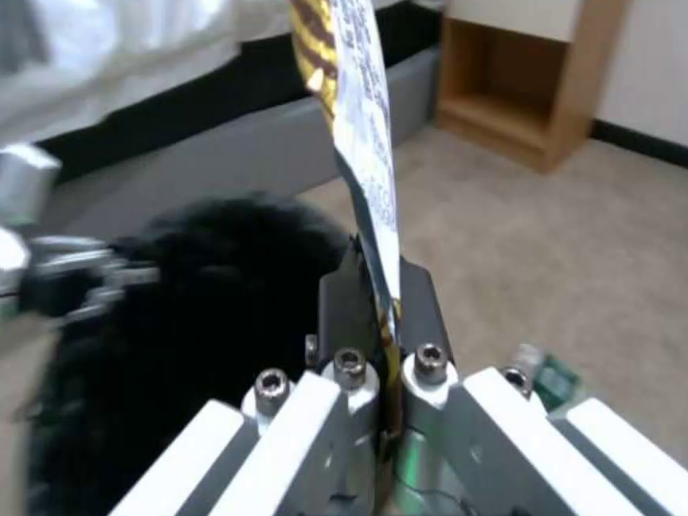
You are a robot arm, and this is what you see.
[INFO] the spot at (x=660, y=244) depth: 93 cm
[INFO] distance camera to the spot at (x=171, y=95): 81 cm
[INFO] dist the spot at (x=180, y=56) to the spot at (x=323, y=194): 46 cm
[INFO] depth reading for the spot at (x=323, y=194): 108 cm
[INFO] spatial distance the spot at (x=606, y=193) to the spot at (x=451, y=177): 41 cm
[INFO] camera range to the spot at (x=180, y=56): 74 cm
